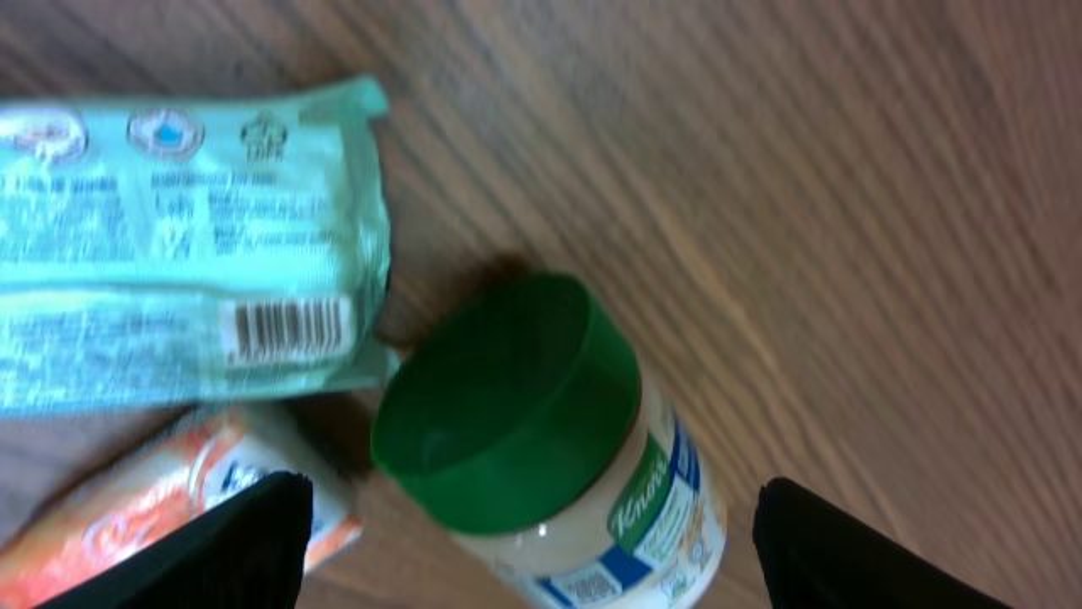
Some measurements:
In a y-up frame laid over the photo, is the y component of the offset vector from the teal packet at (x=196, y=225) toward the jar at (x=531, y=440) negative or positive?
Negative
Suppose the camera faces due south. Is the green lid at (x=509, y=408) on the west or east side of the teal packet at (x=196, y=225)?
West
If pixels are streamed from the bottom row upward, does the green lid at (x=509, y=408) arrive after the teal packet at (x=196, y=225)?
No
Imagine arms parked at each side of the frame. Which arm, left or right, would need to stretch more to reach the teal packet at (x=196, y=225)?
Right
